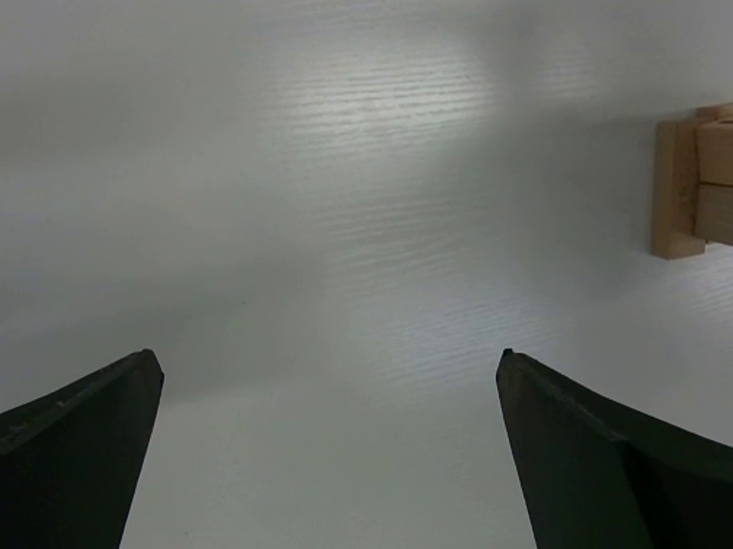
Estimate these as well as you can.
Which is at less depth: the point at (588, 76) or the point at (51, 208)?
point at (51, 208)
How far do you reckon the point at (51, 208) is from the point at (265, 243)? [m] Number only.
0.095
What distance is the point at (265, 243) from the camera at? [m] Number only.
0.273
